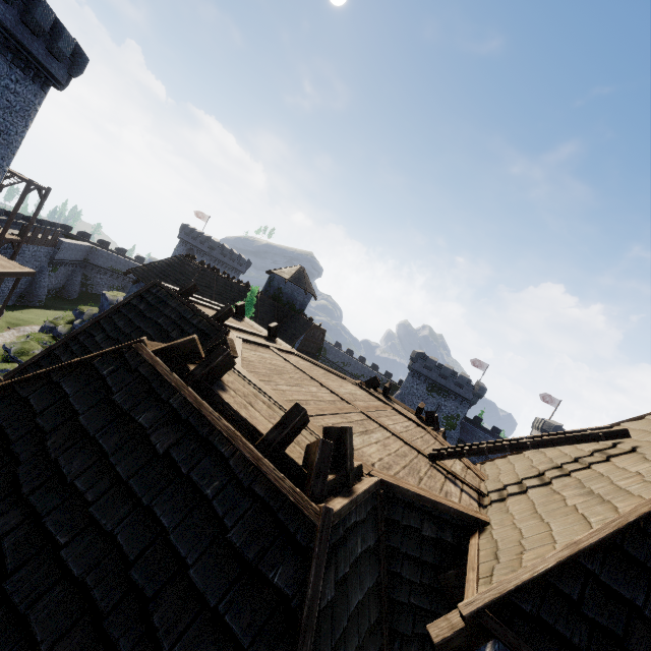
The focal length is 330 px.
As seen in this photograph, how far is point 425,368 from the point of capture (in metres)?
50.8

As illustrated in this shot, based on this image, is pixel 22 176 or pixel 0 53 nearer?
pixel 0 53

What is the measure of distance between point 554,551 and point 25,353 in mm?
29503

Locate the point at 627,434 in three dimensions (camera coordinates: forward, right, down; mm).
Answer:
(4938, 4575, 1659)

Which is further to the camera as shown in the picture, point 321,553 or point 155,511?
point 155,511

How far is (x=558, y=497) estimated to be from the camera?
4.27 meters

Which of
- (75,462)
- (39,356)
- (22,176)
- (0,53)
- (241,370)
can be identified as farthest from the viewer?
(22,176)

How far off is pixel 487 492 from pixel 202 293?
78.4 feet

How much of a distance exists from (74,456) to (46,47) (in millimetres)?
30593

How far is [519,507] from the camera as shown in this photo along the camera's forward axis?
14.8ft

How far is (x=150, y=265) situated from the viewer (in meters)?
26.3

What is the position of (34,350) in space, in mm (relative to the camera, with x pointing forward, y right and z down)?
(22516, -20159, 1724)

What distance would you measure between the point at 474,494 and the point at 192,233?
68.2 meters

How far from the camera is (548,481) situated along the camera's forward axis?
16.7 ft

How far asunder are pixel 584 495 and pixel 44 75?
34.6 meters

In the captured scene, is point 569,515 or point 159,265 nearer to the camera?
point 569,515

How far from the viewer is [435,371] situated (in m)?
50.3

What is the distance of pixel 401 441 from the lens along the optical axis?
6.38 m

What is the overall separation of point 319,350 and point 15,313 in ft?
109

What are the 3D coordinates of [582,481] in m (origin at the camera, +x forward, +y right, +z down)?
(4.38, 3.45, 2.10)

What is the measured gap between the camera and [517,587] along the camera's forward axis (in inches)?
107

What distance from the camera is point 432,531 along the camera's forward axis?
401cm

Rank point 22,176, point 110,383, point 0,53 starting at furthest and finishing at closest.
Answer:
point 22,176
point 0,53
point 110,383
